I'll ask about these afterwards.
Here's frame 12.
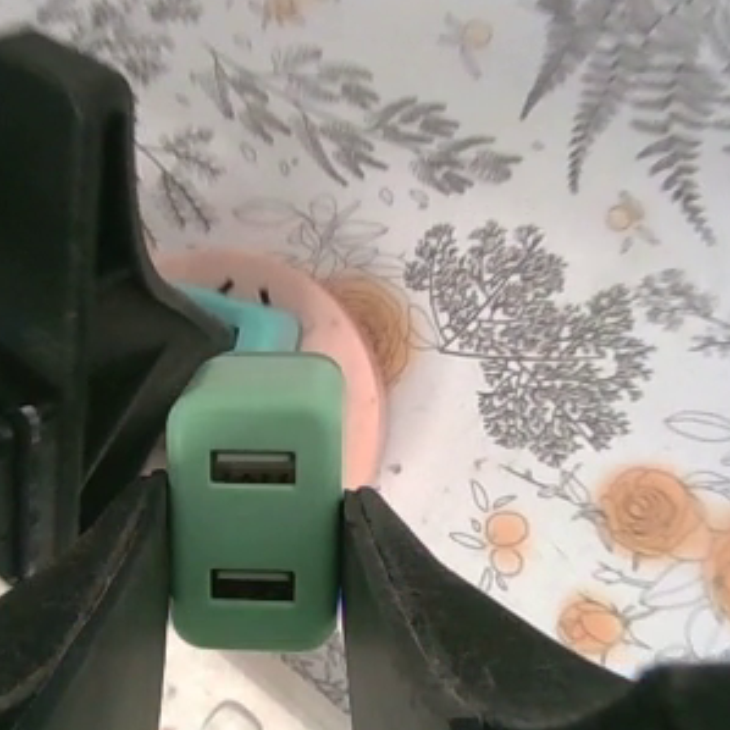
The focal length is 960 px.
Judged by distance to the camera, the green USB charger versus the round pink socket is closer.
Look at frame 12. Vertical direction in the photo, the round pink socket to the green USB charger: down.
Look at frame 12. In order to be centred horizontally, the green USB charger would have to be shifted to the right.
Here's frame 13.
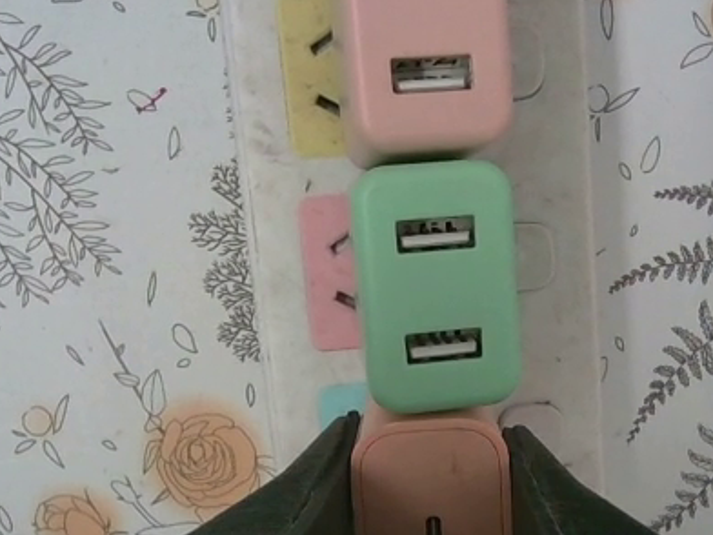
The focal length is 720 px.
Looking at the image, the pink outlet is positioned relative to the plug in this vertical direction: up.
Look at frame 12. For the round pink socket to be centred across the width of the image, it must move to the right.
